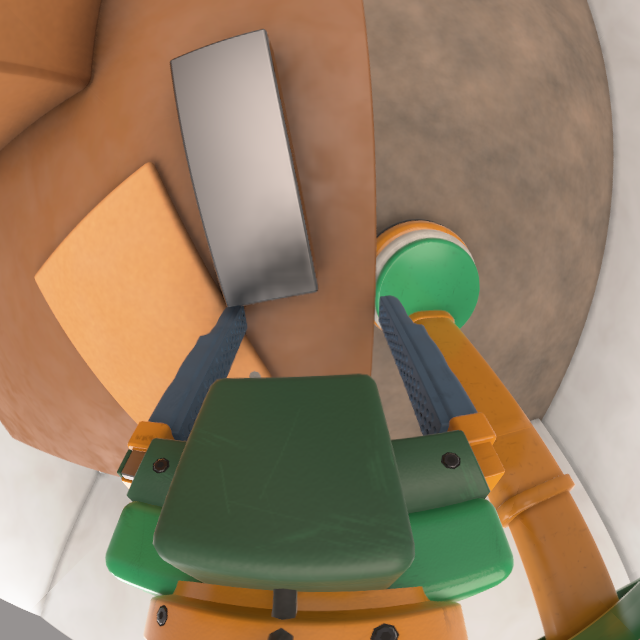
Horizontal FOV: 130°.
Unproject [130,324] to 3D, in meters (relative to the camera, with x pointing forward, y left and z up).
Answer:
(0.173, 0.137, -0.003)

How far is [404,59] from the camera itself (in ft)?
2.039

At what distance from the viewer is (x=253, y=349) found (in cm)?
18.7

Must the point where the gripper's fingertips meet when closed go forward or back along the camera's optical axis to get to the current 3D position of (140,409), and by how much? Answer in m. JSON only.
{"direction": "forward", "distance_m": 0.045}

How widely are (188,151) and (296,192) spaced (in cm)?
5.7

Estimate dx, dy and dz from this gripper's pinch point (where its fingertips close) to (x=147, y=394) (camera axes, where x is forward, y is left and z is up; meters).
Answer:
(0.035, 0.142, -0.068)

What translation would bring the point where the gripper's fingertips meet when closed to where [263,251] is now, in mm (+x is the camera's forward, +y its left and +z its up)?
(-37, 22, 28)

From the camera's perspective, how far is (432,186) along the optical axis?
32.85 inches

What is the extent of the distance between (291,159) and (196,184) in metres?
0.046

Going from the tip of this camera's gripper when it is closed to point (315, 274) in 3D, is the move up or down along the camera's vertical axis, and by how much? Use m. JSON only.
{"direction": "up", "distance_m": 0.018}

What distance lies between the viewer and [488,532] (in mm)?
35

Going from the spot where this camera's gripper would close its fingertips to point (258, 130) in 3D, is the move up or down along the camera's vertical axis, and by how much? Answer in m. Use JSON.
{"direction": "up", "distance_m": 0.080}

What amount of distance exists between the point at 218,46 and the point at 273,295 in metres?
0.132

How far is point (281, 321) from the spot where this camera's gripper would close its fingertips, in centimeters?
2.5

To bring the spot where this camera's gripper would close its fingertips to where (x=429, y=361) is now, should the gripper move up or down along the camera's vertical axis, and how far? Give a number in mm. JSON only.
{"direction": "down", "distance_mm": 21}

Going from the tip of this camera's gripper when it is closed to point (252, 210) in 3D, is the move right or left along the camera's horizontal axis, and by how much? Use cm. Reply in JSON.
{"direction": "left", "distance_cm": 2.6}

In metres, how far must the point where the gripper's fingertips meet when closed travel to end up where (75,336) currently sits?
0.204

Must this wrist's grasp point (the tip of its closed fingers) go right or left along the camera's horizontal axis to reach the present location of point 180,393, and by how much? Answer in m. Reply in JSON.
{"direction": "left", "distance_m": 0.046}

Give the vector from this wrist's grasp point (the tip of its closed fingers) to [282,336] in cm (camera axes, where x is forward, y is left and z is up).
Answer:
(2.0, 2.0, -1.6)

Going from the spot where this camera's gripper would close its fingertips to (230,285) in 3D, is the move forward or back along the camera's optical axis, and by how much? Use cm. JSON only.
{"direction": "back", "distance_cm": 2.9}
